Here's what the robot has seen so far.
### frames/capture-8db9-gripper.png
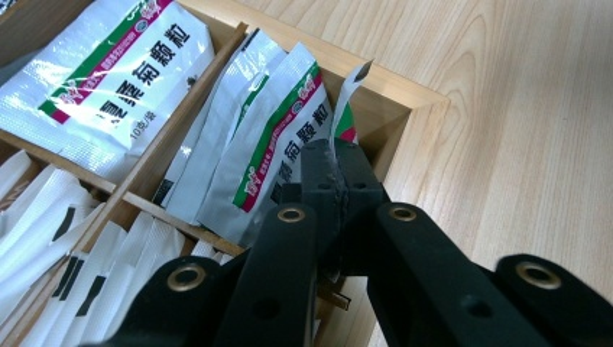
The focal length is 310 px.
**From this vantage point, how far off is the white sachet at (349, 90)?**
105mm

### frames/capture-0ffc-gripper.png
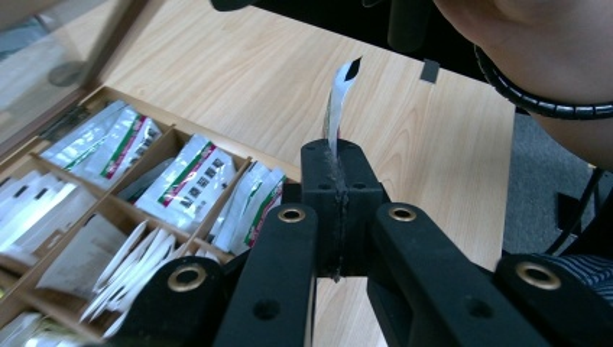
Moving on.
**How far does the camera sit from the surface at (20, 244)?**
188mm

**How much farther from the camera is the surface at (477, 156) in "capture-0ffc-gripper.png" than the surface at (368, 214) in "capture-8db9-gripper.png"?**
278mm

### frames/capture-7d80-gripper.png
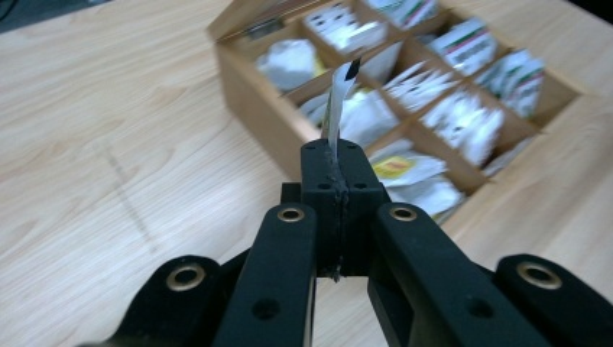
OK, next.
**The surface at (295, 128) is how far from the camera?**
215mm

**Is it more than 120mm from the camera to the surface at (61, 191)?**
yep

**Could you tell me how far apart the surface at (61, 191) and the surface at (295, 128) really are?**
202mm

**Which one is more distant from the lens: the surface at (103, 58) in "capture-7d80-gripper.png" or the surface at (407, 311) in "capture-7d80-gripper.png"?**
the surface at (103, 58) in "capture-7d80-gripper.png"

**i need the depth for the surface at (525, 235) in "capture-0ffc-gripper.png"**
1052mm

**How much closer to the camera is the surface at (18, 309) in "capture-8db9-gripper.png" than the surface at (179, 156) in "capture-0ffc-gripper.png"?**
149mm

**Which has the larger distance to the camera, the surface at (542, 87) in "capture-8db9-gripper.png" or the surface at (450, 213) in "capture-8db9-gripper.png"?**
the surface at (542, 87) in "capture-8db9-gripper.png"

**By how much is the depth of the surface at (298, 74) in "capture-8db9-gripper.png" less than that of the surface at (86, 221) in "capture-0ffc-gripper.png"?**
90mm

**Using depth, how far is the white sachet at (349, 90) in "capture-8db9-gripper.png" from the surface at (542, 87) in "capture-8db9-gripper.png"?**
194mm

